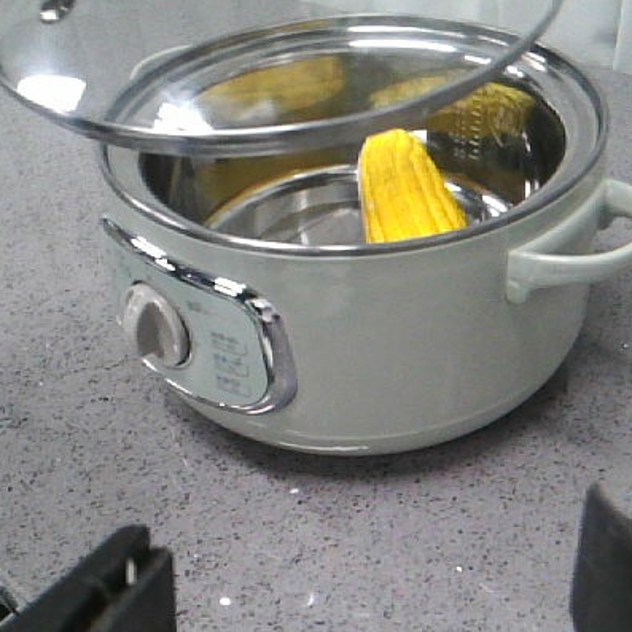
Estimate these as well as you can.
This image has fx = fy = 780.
If I'm the end effector, what's the offset to the yellow corn at (406, 188) from my fingertips, in centimeters? Round it. Reply in plain English. Answer: Should be 2 centimeters to the right, 1 centimeter up and 31 centimeters forward.
